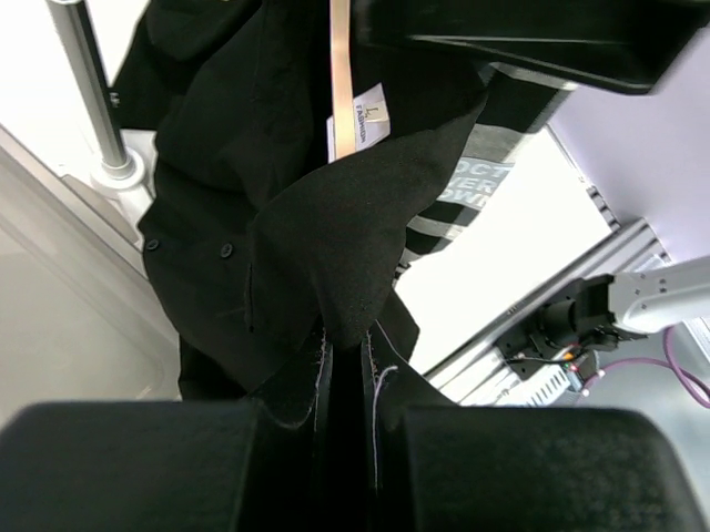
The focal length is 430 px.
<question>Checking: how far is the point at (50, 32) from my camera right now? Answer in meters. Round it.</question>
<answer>0.52</answer>
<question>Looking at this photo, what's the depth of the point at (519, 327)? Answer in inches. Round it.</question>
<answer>24</answer>
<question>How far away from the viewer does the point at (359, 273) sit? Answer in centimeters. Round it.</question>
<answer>12</answer>
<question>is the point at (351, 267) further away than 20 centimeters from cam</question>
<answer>no</answer>
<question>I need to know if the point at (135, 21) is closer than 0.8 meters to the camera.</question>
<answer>yes</answer>
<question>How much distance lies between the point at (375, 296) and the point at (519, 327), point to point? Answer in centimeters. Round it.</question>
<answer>56</answer>
